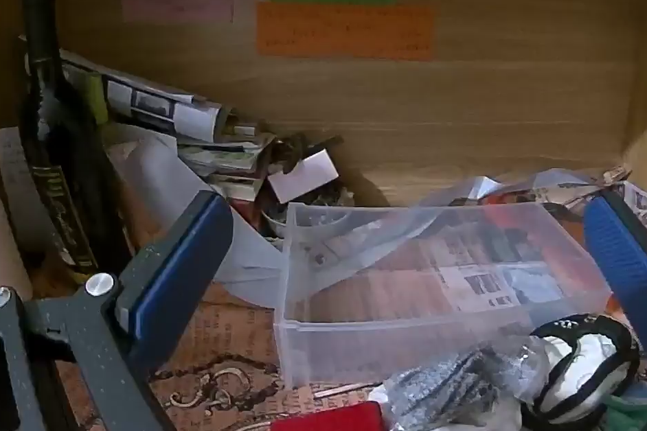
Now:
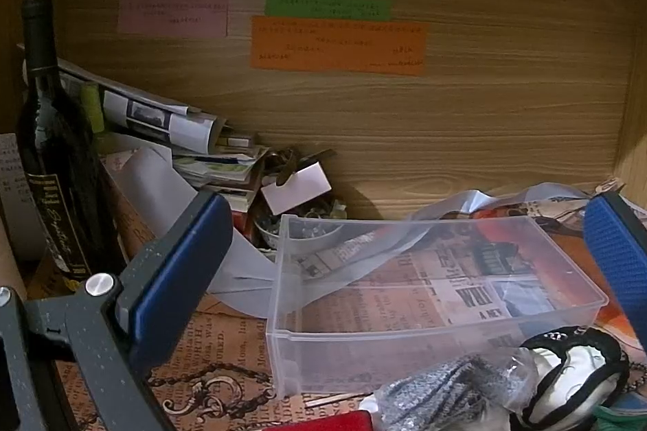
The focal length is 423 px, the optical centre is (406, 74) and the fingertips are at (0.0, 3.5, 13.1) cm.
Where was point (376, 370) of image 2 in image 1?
[385, 359]
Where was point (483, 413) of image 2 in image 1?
[494, 403]
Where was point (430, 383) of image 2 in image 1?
[440, 373]
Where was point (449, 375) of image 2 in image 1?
[460, 365]
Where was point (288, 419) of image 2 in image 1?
[296, 410]
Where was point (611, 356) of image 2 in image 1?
[622, 344]
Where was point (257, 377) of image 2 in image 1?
[266, 368]
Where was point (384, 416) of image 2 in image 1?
[394, 407]
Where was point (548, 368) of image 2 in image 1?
[559, 357]
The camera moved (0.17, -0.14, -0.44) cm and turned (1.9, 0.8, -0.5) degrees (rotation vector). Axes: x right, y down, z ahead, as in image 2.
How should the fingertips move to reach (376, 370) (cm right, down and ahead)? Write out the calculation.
In image 1: (385, 359)
Lens distortion: too large to triangulate
Estimated depth ≈ 24.4 cm
Right of the camera ≈ -2.1 cm
Down from the camera ≈ 20.9 cm
Offset = (right, down, depth) − fingertips = (-2.1, 20.9, 24.4) − (0.0, 3.5, 13.1) = (-2.1, 17.4, 11.3) cm
Would the fingertips close on that exact spot? no
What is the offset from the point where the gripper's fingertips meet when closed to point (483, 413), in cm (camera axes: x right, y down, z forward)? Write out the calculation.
In image 1: (494, 403)
Lens distortion: too large to triangulate
Estimated depth ≈ 17.9 cm
Right of the camera ≈ 4.4 cm
Down from the camera ≈ 19.2 cm
Offset = (right, down, depth) − fingertips = (4.4, 19.2, 17.9) − (0.0, 3.5, 13.1) = (4.4, 15.7, 4.8) cm
Would the fingertips close on that exact spot? no
